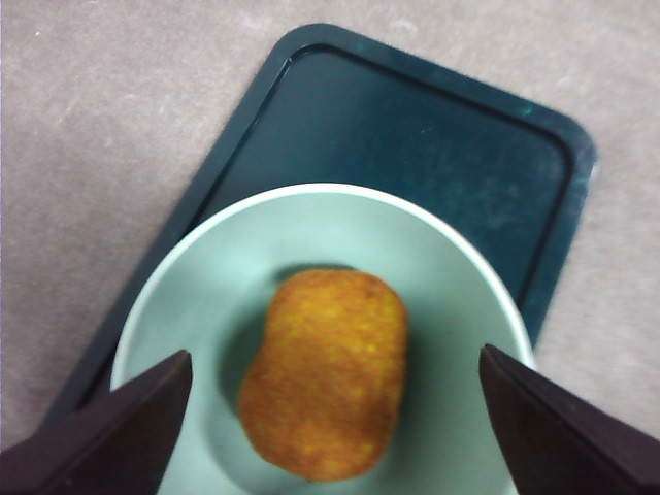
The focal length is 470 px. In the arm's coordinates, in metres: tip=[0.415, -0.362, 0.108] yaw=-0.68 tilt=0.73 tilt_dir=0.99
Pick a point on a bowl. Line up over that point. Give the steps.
Bowl: at (207, 299)
Going straight down, the gripper lands at: (349, 373)
Gap right in the image ≈ -0.052 m
Gap up in the image ≈ 0.028 m
Image right, in the arm's axes = (cos(yaw), sin(yaw)) = (cos(-0.68), sin(-0.68)) = (0.778, -0.629)
Image up, in the arm's axes = (-sin(yaw), cos(yaw)) = (0.629, 0.778)
Move = gap right × image right + gap up × image up = -0.052 × (0.778, -0.629) + 0.028 × (0.629, 0.778) = (-0.023, 0.054) m
New position = tip + move = (0.415, -0.362) + (-0.023, 0.054) = (0.392, -0.308) m
Length of the move = √((-0.023)² + 0.054²) = 0.059 m
Already lined up (within 0.02 m)? 0.059 ≥ 0.02, so no
